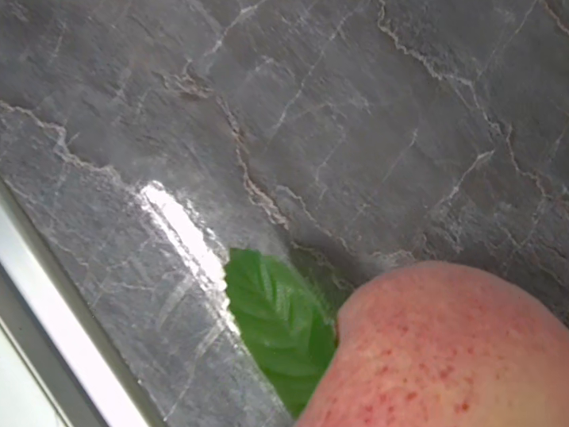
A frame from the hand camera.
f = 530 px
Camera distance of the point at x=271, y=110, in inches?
6.3 in.
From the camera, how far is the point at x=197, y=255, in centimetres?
16.2 cm.
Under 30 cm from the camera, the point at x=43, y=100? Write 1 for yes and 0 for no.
1
